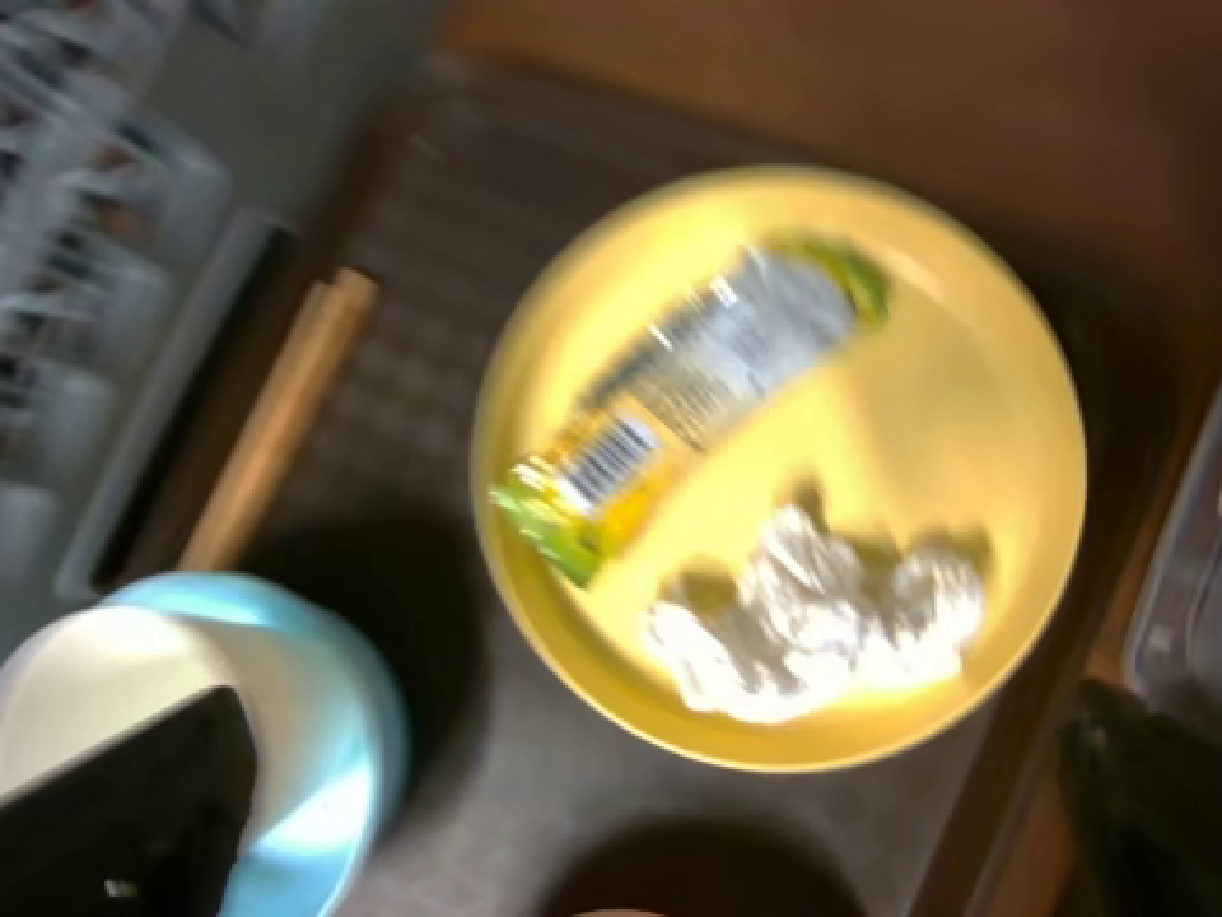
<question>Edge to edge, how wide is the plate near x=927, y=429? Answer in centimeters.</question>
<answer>19.1 centimeters.</answer>
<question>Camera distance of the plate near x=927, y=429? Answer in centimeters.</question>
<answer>26.6 centimeters.</answer>
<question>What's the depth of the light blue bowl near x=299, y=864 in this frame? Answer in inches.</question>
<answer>9.6 inches.</answer>
